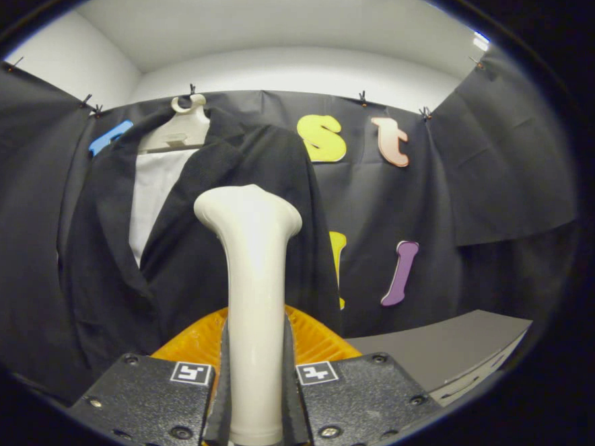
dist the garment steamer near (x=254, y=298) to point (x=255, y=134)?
286 mm
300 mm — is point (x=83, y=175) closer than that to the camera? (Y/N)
N
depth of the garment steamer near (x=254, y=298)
110 mm
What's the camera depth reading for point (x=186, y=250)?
233 mm
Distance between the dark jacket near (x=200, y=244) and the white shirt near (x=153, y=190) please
121 mm
